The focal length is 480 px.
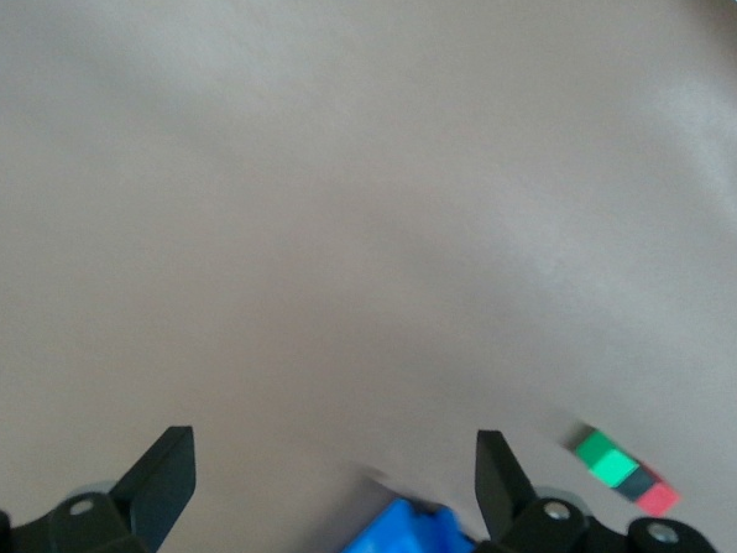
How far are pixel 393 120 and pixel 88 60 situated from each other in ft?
0.854

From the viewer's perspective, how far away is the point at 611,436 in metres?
0.511

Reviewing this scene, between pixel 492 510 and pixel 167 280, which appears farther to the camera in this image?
pixel 167 280

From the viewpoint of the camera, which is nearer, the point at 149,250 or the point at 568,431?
the point at 149,250

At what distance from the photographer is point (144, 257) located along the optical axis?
1.468ft

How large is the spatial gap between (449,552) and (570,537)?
431mm

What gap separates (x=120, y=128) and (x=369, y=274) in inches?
9.98

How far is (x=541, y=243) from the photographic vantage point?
446mm

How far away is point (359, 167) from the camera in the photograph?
1.391 feet

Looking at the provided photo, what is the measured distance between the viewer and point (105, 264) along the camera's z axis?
1.471 feet

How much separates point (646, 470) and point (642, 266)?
211 millimetres

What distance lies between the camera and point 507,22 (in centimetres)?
38.9

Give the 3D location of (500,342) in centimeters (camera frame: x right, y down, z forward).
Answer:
(13.0, 6.5, 47.6)

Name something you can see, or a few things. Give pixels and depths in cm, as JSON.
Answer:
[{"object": "bin", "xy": [406, 540], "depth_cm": 46.2}]

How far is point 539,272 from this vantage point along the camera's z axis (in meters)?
0.455

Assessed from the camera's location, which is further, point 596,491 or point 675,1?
point 596,491

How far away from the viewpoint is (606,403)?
500mm

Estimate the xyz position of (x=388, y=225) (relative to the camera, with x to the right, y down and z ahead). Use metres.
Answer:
(0.019, -0.046, 0.440)
